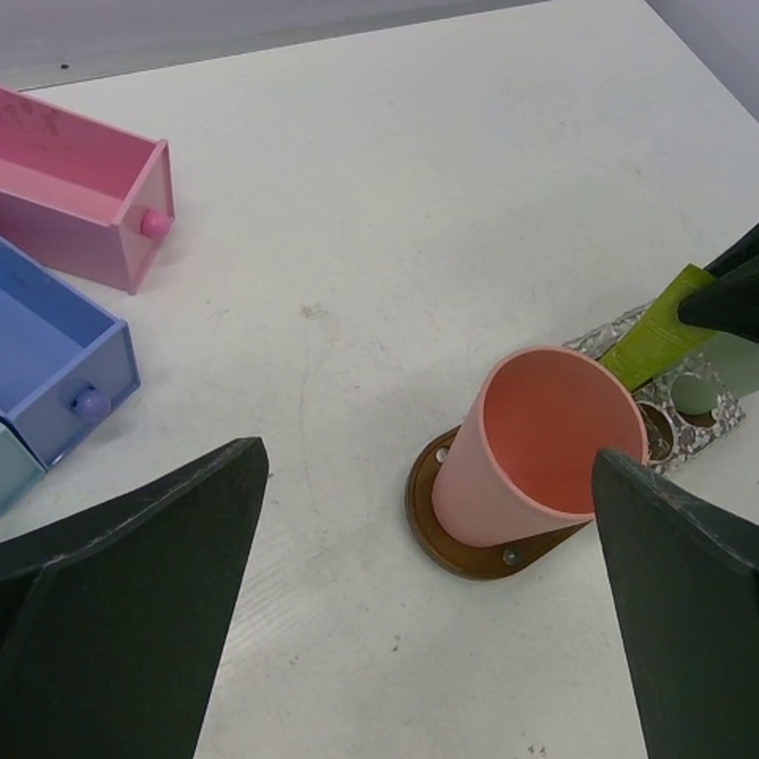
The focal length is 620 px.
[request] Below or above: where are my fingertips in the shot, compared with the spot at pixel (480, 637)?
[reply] In the shot, the fingertips are above the spot at pixel (480, 637).
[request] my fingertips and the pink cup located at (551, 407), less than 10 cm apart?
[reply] No.
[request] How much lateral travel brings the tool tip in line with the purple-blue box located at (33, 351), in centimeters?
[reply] It comes to 25.2 cm left.
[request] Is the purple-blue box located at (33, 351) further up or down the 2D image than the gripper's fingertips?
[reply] The purple-blue box located at (33, 351) is further up in the 2D image.
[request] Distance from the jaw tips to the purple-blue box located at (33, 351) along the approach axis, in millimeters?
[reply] Estimated 171 mm.
